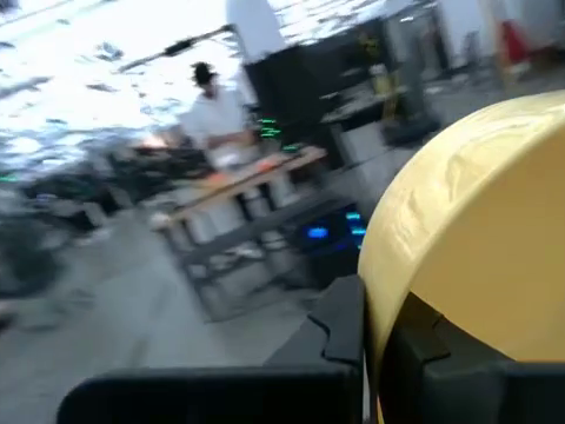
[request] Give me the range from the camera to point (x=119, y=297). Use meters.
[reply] roughly 3.80 meters
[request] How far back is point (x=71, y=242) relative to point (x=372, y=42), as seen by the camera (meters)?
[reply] roughly 1.33 meters
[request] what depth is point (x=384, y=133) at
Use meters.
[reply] roughly 3.22 meters
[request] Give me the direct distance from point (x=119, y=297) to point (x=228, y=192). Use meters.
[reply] roughly 1.87 meters
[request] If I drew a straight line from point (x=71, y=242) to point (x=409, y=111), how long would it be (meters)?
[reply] roughly 3.65 meters
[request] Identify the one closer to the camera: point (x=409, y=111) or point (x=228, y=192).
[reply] point (x=228, y=192)
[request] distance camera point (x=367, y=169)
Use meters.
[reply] roughly 3.32 meters
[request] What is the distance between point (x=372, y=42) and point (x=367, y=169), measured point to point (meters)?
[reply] roughly 1.02 meters
